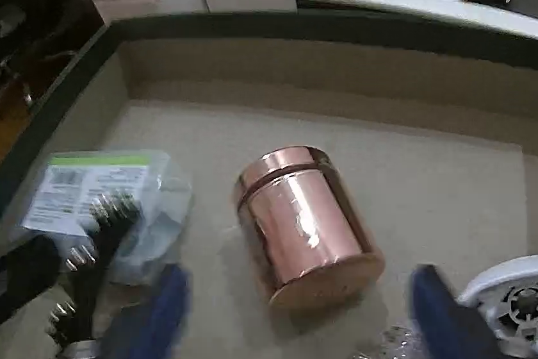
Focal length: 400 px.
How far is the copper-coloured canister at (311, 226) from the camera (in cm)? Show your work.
True size: about 3.9 cm
Edge pixels: (251, 251), (354, 209)
Apparent size = sqrt((354 - 251)^2 + (251 - 209)^2) = 111 px
Distance = focal length * true size / apparent size = 400 * 3.9 / 111 = 14.1 cm
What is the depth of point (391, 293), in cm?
15.6
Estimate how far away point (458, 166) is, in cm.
18.6
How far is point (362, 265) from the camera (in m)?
0.134
